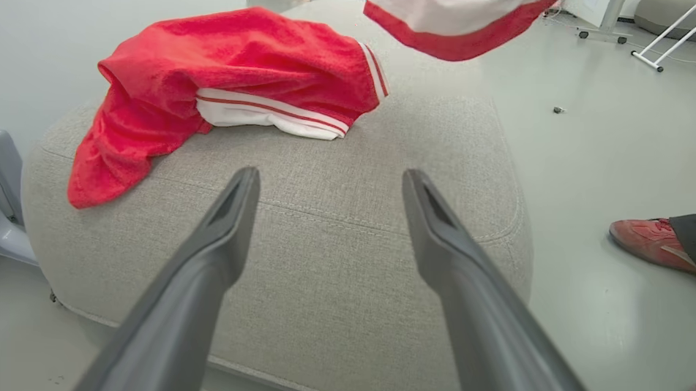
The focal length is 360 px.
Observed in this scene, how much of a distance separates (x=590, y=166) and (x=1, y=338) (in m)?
1.393

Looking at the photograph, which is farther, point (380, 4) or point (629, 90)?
point (629, 90)

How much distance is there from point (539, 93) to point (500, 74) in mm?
232

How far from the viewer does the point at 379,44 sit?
0.610 metres

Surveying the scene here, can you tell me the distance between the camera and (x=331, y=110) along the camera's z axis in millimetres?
352

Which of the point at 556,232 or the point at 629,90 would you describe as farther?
the point at 629,90

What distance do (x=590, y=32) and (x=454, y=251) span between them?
333.6 centimetres

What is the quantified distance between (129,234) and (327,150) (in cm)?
20.2

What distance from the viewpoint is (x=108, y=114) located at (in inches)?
12.10

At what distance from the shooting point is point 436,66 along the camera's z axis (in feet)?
1.773

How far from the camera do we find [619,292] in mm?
706

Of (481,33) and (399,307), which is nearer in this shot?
(481,33)

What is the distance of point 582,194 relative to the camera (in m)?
0.967

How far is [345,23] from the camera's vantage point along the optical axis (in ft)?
2.459

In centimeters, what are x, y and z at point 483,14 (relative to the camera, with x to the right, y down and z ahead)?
(9.1, -12.1, 23.3)

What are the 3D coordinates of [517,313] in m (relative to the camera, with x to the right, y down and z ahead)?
(0.029, 0.020, 0.065)

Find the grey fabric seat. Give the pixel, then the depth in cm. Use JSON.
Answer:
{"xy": [326, 260], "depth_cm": 30.1}

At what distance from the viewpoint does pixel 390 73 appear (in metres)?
0.491
